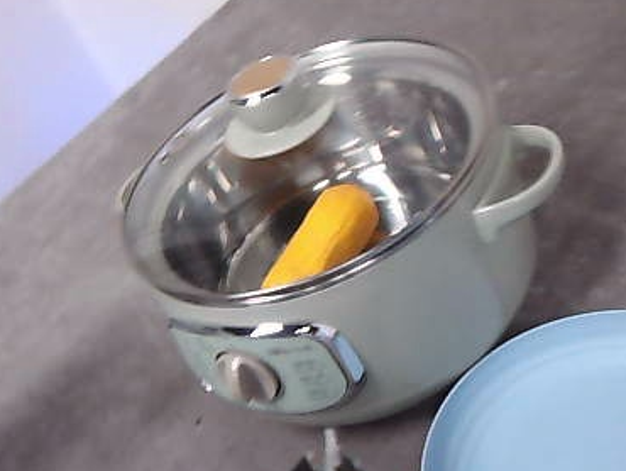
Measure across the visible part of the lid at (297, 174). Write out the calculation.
Actual span ≈ 23.2 cm
Endpoints: (154, 285), (454, 53)
Apparent span = √((454 - 154)² + (285 - 53)²) = 379 px
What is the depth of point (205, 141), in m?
0.525
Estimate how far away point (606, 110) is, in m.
0.602
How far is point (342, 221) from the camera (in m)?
0.495
